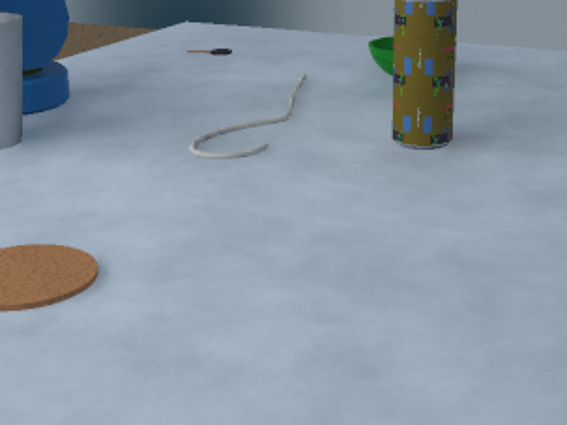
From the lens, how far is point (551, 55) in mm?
1262

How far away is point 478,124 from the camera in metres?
0.980

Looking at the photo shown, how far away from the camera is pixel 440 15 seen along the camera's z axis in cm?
86.4

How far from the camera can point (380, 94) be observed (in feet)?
3.597

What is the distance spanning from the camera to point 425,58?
2.872 feet

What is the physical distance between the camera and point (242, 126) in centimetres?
97.7

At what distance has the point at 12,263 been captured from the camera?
0.677 meters

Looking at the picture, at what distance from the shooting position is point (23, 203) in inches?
31.41

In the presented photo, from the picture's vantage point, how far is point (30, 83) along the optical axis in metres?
1.037
